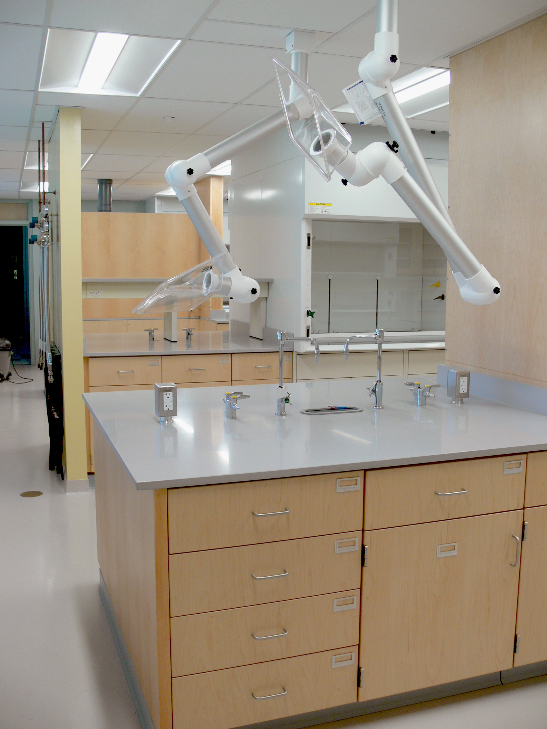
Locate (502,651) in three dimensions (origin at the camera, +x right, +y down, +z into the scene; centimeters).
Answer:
(80, 100, 230)

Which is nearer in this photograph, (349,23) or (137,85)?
(349,23)

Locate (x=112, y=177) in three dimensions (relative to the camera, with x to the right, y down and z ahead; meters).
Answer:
(-1.89, -2.19, 7.70)

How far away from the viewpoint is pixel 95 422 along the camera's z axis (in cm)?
271

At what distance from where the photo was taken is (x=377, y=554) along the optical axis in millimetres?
2100

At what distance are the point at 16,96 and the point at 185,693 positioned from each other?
3.69 m

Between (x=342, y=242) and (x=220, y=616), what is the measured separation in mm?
4057

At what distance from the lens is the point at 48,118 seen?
15.4ft

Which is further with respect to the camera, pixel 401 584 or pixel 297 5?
pixel 297 5

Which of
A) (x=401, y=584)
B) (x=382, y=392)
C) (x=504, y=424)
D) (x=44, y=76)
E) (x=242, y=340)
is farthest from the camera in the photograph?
(x=242, y=340)

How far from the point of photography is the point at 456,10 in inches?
109

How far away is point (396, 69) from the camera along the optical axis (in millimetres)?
2100

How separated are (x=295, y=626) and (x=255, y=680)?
0.19 meters

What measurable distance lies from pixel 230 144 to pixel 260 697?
1.85m

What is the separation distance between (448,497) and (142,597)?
3.40 feet

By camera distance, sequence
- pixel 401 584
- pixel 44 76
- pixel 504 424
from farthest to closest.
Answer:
1. pixel 44 76
2. pixel 504 424
3. pixel 401 584

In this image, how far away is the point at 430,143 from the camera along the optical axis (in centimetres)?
507

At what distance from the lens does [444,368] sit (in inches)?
132

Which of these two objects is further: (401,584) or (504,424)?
(504,424)

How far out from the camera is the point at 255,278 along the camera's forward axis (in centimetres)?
543

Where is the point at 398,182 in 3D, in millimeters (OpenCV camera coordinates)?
(418, -607, 2201)

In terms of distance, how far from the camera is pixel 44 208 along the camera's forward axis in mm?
5074

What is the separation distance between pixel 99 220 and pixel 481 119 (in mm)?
4723
